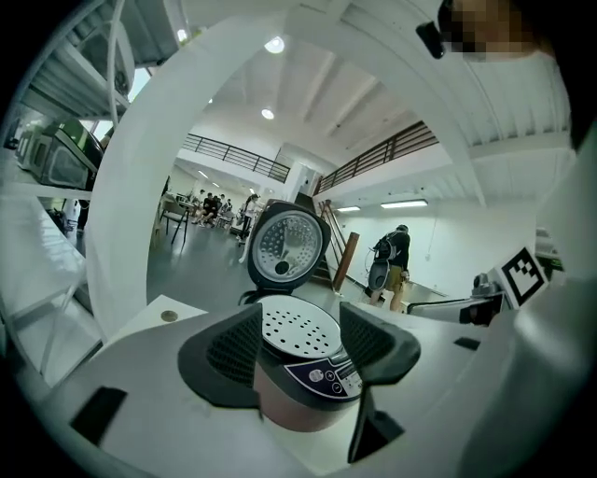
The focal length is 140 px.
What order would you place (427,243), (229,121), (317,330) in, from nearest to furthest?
(317,330) → (427,243) → (229,121)

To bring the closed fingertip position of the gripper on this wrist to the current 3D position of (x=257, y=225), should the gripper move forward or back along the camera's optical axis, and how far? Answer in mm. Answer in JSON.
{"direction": "forward", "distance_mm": 230}

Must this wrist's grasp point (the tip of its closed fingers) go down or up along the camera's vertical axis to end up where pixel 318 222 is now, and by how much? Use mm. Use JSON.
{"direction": "up", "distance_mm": 98}

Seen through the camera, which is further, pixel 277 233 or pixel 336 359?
pixel 277 233

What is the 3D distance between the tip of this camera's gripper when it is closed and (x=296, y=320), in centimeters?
31.8

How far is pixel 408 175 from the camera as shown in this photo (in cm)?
186.6

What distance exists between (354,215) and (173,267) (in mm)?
4844

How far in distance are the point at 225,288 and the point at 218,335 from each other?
1914mm

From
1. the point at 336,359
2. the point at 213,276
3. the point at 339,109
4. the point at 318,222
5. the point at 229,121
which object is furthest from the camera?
the point at 229,121

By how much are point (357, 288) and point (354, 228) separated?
193.7 centimetres

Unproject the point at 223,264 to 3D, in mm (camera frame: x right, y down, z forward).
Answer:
(-1346, 476, 2202)

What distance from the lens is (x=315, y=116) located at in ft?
14.62

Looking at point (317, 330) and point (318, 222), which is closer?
point (317, 330)

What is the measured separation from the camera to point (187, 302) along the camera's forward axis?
1094 millimetres

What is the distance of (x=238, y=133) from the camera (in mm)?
4758

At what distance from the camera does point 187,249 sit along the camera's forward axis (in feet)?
6.92

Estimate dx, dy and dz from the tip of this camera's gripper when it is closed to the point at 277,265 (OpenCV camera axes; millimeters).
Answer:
(-82, 33, 306)

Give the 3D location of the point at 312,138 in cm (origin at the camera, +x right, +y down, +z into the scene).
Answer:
(47.5, -431.0, 542.3)

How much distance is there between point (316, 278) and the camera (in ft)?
9.54

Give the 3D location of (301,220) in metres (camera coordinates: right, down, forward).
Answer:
(-0.001, -0.047, 0.408)

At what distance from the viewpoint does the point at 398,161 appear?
6.801 feet

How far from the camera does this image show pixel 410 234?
8.868ft

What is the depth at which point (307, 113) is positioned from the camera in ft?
14.51

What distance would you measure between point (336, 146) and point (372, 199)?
3665 mm

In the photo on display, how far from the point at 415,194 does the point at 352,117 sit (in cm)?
368.2

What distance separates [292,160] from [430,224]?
5.58 metres

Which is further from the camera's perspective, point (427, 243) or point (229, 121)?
point (229, 121)
